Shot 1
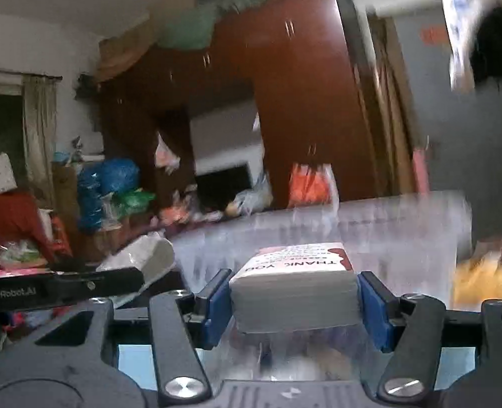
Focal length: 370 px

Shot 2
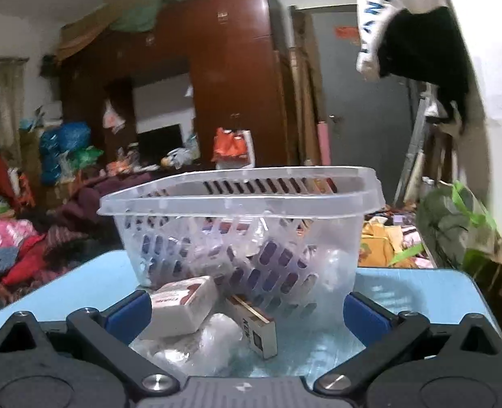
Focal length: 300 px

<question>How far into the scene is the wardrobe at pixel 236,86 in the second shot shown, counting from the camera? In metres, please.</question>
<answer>2.44</answer>
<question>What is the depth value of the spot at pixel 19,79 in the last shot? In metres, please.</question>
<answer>2.78</answer>
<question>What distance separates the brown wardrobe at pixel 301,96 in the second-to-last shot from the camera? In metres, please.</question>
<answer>2.59</answer>
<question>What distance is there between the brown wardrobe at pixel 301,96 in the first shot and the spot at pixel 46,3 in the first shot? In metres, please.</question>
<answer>3.04</answer>
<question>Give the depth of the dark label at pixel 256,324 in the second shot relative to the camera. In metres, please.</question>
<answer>0.23</answer>
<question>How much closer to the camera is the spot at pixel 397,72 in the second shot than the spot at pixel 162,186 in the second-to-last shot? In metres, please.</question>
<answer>2.43</answer>
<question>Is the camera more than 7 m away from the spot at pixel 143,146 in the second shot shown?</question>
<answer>nope</answer>
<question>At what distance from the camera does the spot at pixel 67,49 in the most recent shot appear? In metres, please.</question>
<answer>2.93</answer>
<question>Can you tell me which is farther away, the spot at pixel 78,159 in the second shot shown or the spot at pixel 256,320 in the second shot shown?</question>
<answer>spot at pixel 78,159 in the second shot shown</answer>
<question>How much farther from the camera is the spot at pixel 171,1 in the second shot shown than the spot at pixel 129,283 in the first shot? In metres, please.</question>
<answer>2.18</answer>
